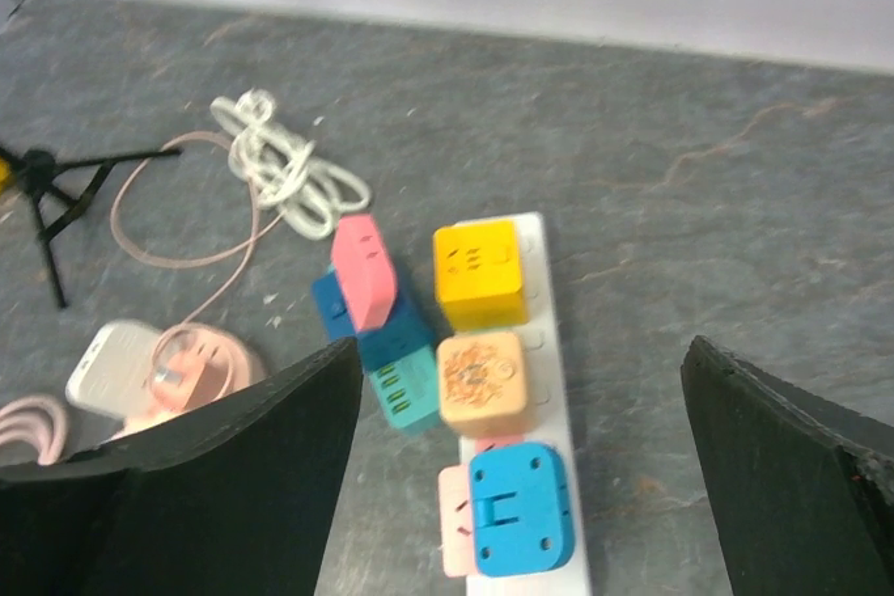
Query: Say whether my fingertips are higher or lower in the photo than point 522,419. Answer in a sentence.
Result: The fingertips are higher in the photo.
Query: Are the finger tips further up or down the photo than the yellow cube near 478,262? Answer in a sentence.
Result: The finger tips are further down in the photo.
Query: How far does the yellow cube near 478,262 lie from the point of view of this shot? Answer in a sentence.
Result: It's roughly 39.4 cm from the lens.
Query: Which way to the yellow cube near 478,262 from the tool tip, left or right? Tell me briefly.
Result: Looks like left.
